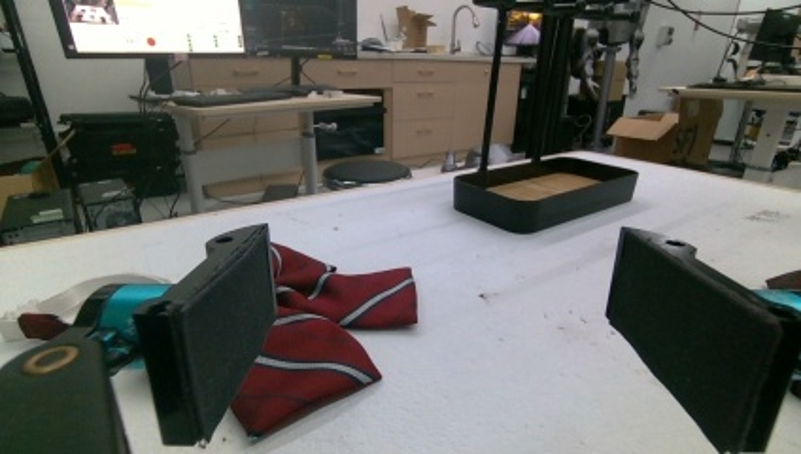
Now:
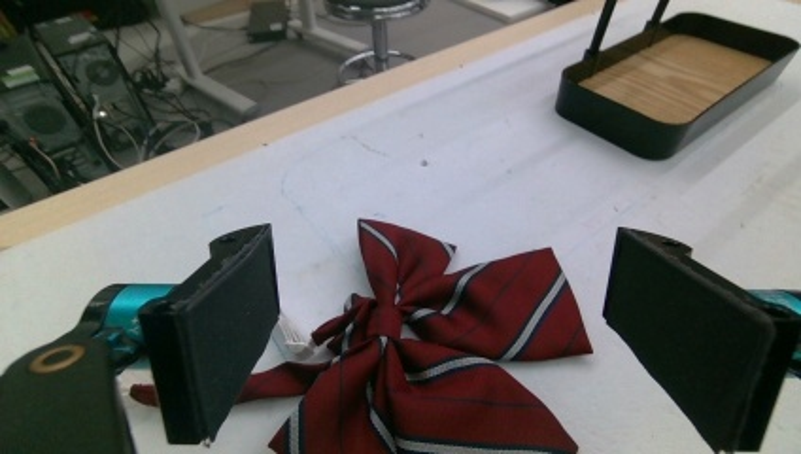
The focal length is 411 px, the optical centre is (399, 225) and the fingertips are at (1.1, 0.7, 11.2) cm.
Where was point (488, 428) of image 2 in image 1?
[307, 350]
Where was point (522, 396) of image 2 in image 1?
[340, 335]
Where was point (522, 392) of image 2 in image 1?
[341, 334]
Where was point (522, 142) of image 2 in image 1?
[418, 221]
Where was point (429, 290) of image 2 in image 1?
[298, 280]
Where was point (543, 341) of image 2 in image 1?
[377, 313]
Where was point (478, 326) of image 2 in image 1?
[327, 301]
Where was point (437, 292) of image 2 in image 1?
[305, 282]
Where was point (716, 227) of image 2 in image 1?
[556, 268]
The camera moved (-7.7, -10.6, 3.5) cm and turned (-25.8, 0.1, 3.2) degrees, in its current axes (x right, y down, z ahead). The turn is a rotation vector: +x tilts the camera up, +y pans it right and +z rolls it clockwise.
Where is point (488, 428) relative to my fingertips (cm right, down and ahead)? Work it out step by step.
Same point in image 1: (307, 350)
Lens distortion: small
Corrected for the turn = (307, 350) rotated by (25.8, -0.1, -3.2) degrees = (311, 166)
Parallax in y = 166 − 428 = -262 px
Pixels from centre = 166 − 225 = -59 px
Depth = (focal length × move down − pixels from centre × move ahead) ÷ parallax = (411 × (-10.6) − (-59) × 3.5) ÷ (-262) = (-4356.6 − (-206.5)) ÷ (-262) = -4150.1 ÷ (-262) = 15.8 cm
Right of the camera = (x − centre x) × depth ÷ focal length = (488 − 399) × 15.8 ÷ 411 = 3.4 cm
Down from the camera = (y − centre y) × depth ÷ focal length = (428 − 225) × 15.8 ÷ 411 = 7.8 cm
Offset = (right, down, depth) − fingertips = (3.4, 7.8, 15.8) − (1.1, 0.7, 11.2) = (2.3, 7.1, 4.6) cm
If I closed now, would that point be between the fingertips? no
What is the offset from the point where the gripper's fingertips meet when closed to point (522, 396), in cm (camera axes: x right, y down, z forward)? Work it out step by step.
Same point in image 1: (340, 335)
Lens distortion: small
Corrected for the turn = (340, 335) rotated by (25.8, -0.1, -3.2) degrees = (341, 150)
Parallax in y = 150 − 396 = -246 px
Pixels from centre = 150 − 225 = -75 px
Depth = (focal length × move down − pixels from centre × move ahead) ÷ parallax = (411 × (-10.6) − (-75) × 3.5) ÷ (-246) = (-4356.6 − (-262.5)) ÷ (-246) = -4094.1 ÷ (-246) = 16.6 cm
Right of the camera = (x − centre x) × depth ÷ focal length = (522 − 399) × 16.6 ÷ 411 = 5.0 cm
Down from the camera = (y − centre y) × depth ÷ focal length = (396 − 225) × 16.6 ÷ 411 = 6.9 cm
Offset = (right, down, depth) − fingertips = (5.0, 6.9, 16.6) − (1.1, 0.7, 11.2) = (3.9, 6.2, 5.4) cm
If I closed now, would that point be between the fingertips? no
